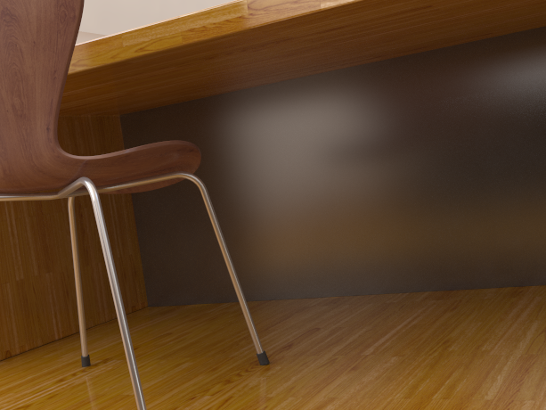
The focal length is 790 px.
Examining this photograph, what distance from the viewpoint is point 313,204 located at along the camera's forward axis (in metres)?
2.00

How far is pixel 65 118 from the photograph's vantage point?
2029 millimetres

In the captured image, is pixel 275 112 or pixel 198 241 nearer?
pixel 275 112

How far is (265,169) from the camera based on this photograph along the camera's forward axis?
6.73 feet

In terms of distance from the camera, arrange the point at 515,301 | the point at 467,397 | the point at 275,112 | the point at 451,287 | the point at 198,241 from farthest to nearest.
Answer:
the point at 198,241 → the point at 275,112 → the point at 451,287 → the point at 515,301 → the point at 467,397

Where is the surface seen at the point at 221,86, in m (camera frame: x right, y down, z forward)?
(-0.13, -0.29, 1.93)

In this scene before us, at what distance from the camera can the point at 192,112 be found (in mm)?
2130

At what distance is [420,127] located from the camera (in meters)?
1.86

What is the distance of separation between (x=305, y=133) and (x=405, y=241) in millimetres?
366

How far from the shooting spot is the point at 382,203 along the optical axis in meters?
1.92

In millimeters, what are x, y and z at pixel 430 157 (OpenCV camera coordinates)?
(365, -110, 1861)

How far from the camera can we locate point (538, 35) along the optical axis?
1735 mm

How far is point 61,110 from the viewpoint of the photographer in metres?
1.90

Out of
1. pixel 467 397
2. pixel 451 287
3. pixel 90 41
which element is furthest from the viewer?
pixel 451 287

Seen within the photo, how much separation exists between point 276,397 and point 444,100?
93 centimetres

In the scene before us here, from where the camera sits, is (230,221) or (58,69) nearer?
(58,69)

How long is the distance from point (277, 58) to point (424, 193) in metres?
0.52

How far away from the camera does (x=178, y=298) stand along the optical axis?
2211mm

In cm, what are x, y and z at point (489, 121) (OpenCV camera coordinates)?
(48, -19, 180)

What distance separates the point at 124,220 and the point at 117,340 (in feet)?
1.57

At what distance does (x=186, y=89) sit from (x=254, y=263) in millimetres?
506

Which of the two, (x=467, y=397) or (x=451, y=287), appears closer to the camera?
(x=467, y=397)

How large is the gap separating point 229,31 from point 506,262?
0.91 metres
